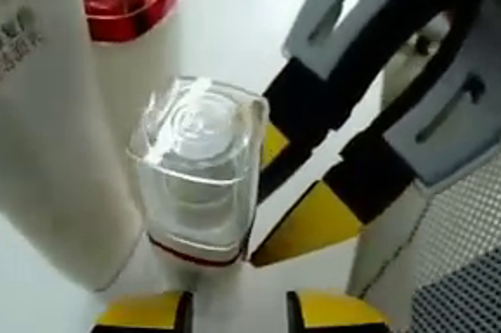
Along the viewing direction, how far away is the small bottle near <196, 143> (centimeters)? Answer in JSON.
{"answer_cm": 8.1}

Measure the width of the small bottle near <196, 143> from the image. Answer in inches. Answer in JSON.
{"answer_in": 1.1}

